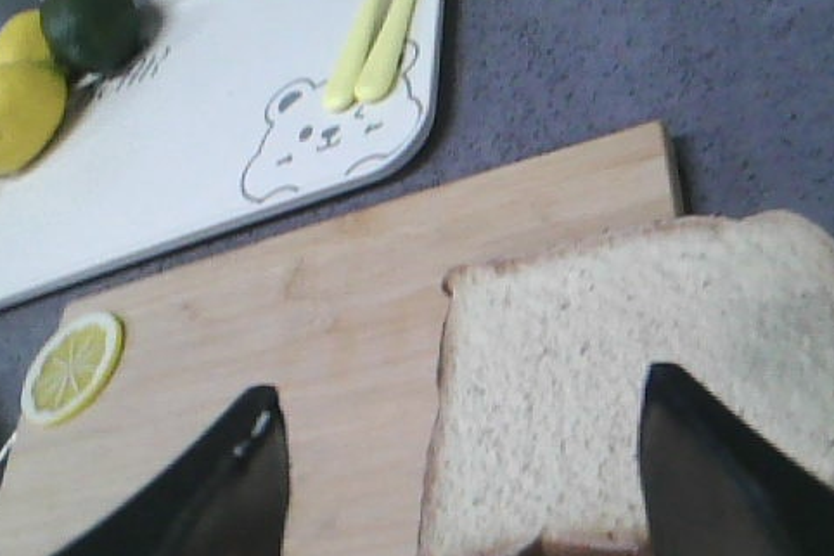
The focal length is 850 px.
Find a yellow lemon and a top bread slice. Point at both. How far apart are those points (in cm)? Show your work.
Yellow lemon: pixel (6, 113), depth ≈ 58.1 cm
Top bread slice: pixel (753, 302), depth ≈ 25.5 cm
Gap in the image plane ≈ 40.2 cm
Depth gap = 58.1 − 25.5 = 32.6 cm
Total distance = √(gap in the image plane² + depth gap²) = √(40.2² + 32.6²) = 51.8 cm
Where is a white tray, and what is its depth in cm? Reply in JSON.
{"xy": [210, 139], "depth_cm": 52.3}
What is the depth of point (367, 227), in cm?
38.3
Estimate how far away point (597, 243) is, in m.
0.294
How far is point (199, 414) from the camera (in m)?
0.361
